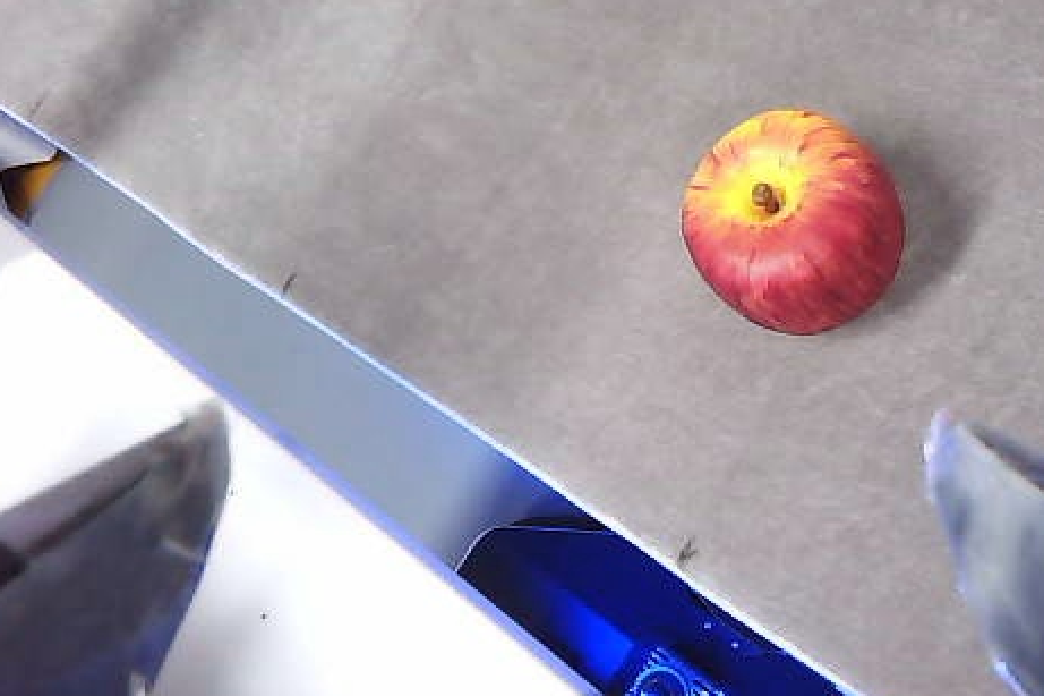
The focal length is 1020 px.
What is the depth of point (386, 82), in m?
0.480
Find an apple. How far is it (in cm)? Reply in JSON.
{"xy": [791, 221], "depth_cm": 31.6}
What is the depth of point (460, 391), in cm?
40.9
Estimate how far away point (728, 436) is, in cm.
36.3
